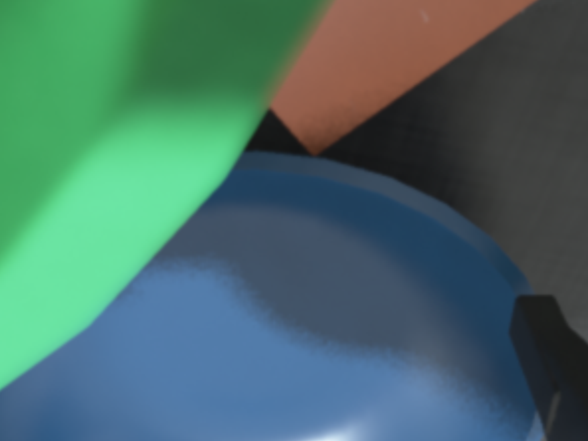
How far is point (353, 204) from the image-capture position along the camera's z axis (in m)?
0.13

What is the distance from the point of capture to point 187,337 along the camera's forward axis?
0.16 metres

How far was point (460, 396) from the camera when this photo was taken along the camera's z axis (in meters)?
0.16

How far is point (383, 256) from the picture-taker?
5.73 inches

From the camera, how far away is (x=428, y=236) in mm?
131

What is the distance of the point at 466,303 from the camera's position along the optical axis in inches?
5.61

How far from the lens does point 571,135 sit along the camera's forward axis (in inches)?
5.45
